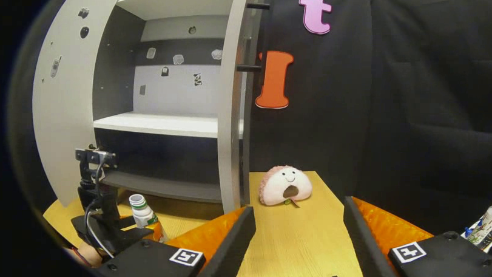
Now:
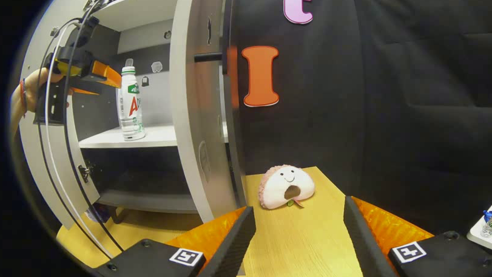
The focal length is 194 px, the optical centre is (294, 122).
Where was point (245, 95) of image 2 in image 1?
[257, 96]
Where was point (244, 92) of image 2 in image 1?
[257, 94]
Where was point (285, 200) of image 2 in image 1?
[283, 199]
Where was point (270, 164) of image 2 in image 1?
[272, 163]
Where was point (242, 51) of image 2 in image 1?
[260, 55]
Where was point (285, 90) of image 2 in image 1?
[295, 96]
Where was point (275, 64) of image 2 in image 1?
[289, 70]
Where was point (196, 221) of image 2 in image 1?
[194, 210]
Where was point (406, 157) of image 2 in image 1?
[401, 171]
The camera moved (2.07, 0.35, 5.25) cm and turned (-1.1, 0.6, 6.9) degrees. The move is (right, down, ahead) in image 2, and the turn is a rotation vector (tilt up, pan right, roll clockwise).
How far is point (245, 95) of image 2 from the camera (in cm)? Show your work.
In image 1: (257, 96)
Lens distortion: small
Without the rotation = (257, 96) rotated by (1.1, -0.6, -6.9) degrees = (252, 97)
Shift in x = 252 - 245 = 7 px, too small to triangulate
Estimated depth ~ 88.6 cm
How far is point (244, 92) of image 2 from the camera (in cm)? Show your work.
In image 1: (257, 94)
Lens distortion: too large to triangulate
Estimated depth ~ 88.2 cm
